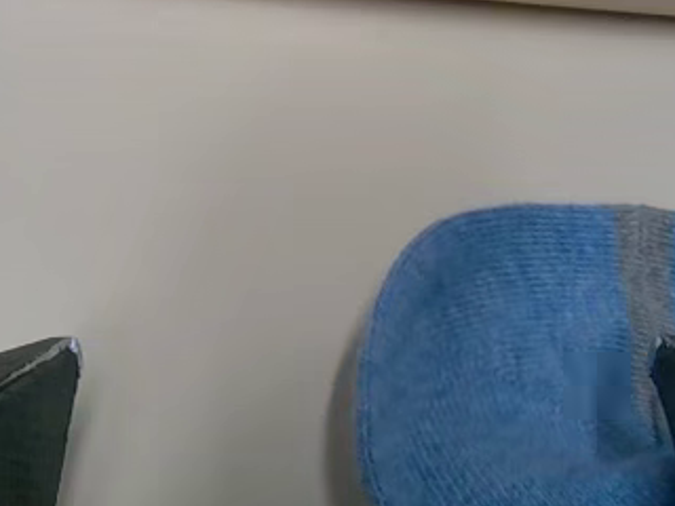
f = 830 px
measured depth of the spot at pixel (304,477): 11 centimetres
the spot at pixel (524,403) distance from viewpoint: 11 centimetres
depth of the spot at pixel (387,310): 11 centimetres
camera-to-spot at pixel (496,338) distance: 12 centimetres
